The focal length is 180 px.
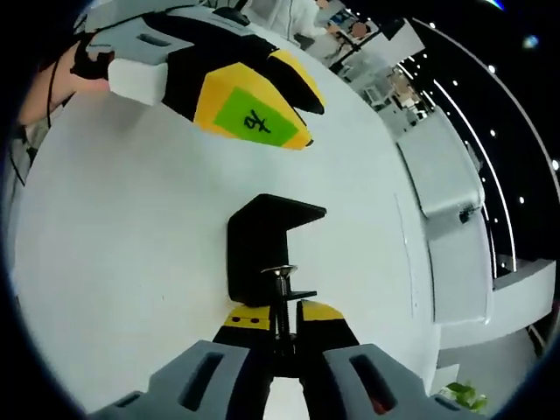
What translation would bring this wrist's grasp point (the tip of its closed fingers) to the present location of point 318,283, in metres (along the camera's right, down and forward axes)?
(0.016, 0.013, 0.034)

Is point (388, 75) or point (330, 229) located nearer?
point (330, 229)

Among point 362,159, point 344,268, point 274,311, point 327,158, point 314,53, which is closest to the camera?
point 274,311

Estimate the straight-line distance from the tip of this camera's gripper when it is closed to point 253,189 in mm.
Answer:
87

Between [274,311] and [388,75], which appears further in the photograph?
[388,75]

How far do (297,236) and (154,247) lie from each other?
0.383 ft

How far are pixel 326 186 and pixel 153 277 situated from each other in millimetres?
196

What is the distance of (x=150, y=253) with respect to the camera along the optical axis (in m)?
0.087

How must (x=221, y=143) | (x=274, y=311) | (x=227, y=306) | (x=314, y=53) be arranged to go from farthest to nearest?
(x=314, y=53)
(x=221, y=143)
(x=227, y=306)
(x=274, y=311)

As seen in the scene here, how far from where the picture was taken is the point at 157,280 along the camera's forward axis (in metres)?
0.085

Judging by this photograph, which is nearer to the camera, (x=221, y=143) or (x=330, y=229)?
(x=221, y=143)

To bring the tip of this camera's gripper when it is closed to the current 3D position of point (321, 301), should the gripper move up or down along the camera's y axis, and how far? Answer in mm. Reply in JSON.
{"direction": "down", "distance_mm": 30}

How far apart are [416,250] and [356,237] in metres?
0.317

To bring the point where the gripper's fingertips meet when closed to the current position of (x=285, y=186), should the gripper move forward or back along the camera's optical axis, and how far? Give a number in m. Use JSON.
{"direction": "forward", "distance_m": 0.047}

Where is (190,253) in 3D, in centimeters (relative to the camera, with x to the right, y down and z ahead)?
(-6.3, 2.7, 10.5)

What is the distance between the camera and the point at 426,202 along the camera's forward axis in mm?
551

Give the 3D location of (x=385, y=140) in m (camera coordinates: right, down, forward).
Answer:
(0.323, -0.237, 0.527)

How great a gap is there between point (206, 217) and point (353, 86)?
357.8cm

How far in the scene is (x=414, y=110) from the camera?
265.8 cm

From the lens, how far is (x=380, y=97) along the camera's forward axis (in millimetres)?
2336

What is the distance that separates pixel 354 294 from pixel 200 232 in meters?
0.175

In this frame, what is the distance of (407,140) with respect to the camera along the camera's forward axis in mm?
629

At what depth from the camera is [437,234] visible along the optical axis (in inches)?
20.61

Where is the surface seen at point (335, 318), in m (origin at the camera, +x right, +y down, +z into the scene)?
(0.022, 0.051, 0.076)

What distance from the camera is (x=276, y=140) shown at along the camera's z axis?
66 millimetres

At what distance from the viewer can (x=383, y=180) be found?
36.2 centimetres

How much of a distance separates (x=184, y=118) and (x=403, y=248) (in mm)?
421
